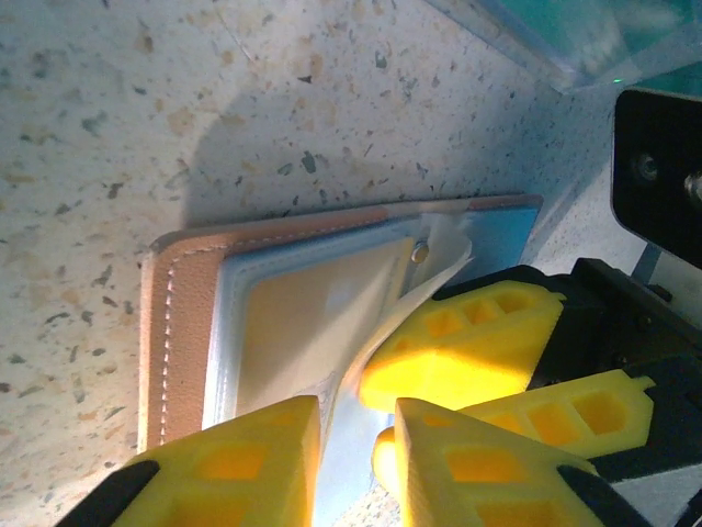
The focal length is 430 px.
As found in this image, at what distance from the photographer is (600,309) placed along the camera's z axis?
12.8 centimetres

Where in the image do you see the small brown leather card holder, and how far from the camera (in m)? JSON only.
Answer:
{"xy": [177, 329], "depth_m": 0.077}

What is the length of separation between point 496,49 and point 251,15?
78mm

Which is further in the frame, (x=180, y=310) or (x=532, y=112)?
(x=532, y=112)

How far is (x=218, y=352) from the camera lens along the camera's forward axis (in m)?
0.084

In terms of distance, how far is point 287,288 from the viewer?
3.51 inches

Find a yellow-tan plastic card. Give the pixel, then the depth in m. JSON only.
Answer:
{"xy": [307, 329], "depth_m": 0.099}

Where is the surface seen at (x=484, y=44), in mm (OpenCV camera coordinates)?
(35, -58, 112)

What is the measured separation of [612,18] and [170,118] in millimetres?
125

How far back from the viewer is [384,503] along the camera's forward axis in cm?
22.0

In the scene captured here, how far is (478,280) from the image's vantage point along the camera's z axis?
14.5 cm

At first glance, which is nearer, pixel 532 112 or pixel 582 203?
pixel 532 112

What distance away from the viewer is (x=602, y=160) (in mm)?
235

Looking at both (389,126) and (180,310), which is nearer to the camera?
(180,310)

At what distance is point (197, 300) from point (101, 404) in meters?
0.026

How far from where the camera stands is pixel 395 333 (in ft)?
0.423

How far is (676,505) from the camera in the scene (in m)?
0.088

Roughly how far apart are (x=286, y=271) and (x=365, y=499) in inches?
6.06

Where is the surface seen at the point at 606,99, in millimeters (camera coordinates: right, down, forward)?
(118, -76, 196)
